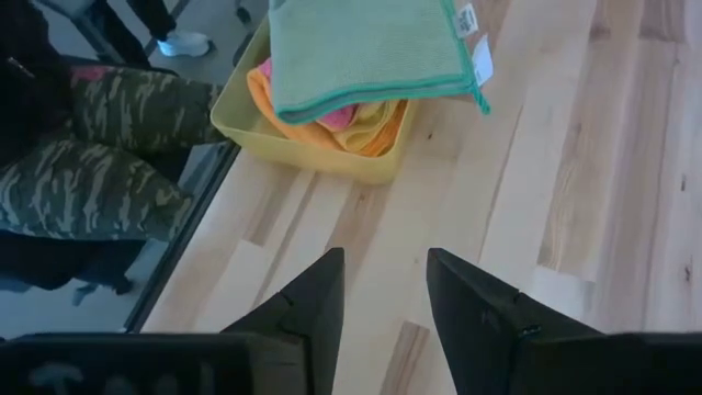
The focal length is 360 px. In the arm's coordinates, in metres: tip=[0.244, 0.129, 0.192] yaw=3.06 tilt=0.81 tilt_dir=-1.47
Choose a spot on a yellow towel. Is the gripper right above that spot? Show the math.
Yellow towel: pixel (371, 119)
Where the gripper would land: (414, 326)
Gap right in the picture ~ -0.026 m
Gap up in the picture ~ 0.179 m
Picture right, in the arm's axes = (cos(yaw), sin(yaw)) = (cos(3.06), sin(3.06)) = (-0.997, 0.082)
Picture up, in the arm's axes = (-sin(yaw), cos(yaw)) = (-0.082, -0.997)
Move = gap right * picture right + gap up * picture up = -0.026 * (-0.997, 0.082) + 0.179 * (-0.082, -0.997) = (0.011, -0.181) m
New position = tip + move = (0.244, 0.129) + (0.011, -0.181) = (0.255, -0.052) m
Distance to move = sqrt(0.011**2 + (-0.181)**2) = 0.181 m
Lined up (within 0.02 m)? 0.181 >= 0.02, so no
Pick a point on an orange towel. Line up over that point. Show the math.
Orange towel: pixel (318, 130)
Where the gripper would land: (414, 326)
Gap right in the picture ~ -0.078 m
Gap up in the picture ~ 0.177 m
Picture right, in the arm's axes = (cos(yaw), sin(yaw)) = (cos(3.06), sin(3.06)) = (-0.997, 0.082)
Picture up, in the arm's axes = (-sin(yaw), cos(yaw)) = (-0.082, -0.997)
Move = gap right * picture right + gap up * picture up = -0.078 * (-0.997, 0.082) + 0.177 * (-0.082, -0.997) = (0.063, -0.183) m
New position = tip + move = (0.244, 0.129) + (0.063, -0.183) = (0.307, -0.054) m
Distance to move = sqrt(0.063**2 + (-0.183)**2) = 0.194 m
Already lined up (within 0.02 m)? 0.194 >= 0.02, so no
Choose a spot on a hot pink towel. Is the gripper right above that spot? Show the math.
Hot pink towel: pixel (341, 115)
Where the gripper would land: (414, 326)
Gap right in the picture ~ -0.051 m
Gap up in the picture ~ 0.176 m
Picture right, in the arm's axes = (cos(yaw), sin(yaw)) = (cos(3.06), sin(3.06)) = (-0.997, 0.082)
Picture up, in the arm's axes = (-sin(yaw), cos(yaw)) = (-0.082, -0.997)
Move = gap right * picture right + gap up * picture up = -0.051 * (-0.997, 0.082) + 0.176 * (-0.082, -0.997) = (0.036, -0.180) m
New position = tip + move = (0.244, 0.129) + (0.036, -0.180) = (0.280, -0.051) m
Distance to move = sqrt(0.036**2 + (-0.180)**2) = 0.184 m
Lined up (within 0.02 m)? 0.184 >= 0.02, so no
